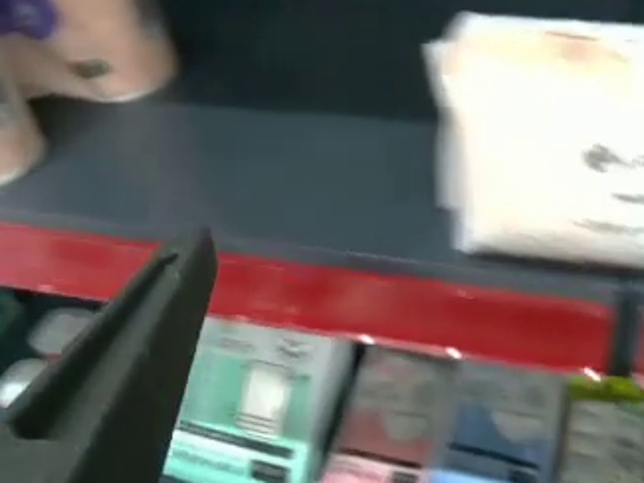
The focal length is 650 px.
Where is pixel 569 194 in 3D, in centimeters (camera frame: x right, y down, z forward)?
(10.9, -2.1, 28.0)

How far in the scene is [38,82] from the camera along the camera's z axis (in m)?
0.524

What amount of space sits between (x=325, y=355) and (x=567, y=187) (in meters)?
0.462

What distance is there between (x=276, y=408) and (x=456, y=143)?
48.0 cm

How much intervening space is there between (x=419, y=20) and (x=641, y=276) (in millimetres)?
335

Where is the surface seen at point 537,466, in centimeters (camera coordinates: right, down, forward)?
(21.8, 23.1, 63.8)

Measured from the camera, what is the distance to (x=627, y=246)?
0.949 feet

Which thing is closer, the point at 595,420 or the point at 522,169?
the point at 522,169

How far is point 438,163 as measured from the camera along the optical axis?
15.98 inches

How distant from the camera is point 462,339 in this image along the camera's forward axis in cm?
33.6

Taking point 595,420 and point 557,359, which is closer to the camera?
point 557,359

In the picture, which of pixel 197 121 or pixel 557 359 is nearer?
pixel 557 359

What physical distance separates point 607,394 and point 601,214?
1.625 feet

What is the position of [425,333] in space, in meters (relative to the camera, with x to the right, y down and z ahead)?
(0.054, 0.049, 0.343)

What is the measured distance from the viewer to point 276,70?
1.735 feet

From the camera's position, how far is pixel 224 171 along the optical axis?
0.429m

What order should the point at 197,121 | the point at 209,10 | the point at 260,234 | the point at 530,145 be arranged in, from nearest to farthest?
the point at 530,145, the point at 260,234, the point at 197,121, the point at 209,10

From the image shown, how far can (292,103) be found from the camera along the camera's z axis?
0.485 meters

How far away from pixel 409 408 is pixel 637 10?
453mm

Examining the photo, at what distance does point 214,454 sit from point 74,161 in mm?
383

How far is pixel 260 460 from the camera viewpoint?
0.696 meters

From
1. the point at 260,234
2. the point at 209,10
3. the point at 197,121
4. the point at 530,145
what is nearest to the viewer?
the point at 530,145

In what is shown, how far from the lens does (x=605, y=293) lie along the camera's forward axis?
11.92 inches
